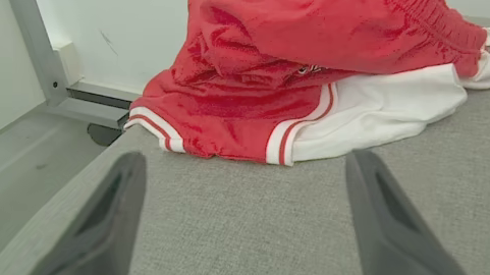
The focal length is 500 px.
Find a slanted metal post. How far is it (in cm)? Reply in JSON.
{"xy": [28, 17], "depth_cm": 90.1}
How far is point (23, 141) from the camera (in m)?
1.035
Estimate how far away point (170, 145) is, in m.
0.347
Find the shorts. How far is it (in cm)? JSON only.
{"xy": [322, 59], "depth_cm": 30.3}
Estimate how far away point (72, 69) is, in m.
1.021
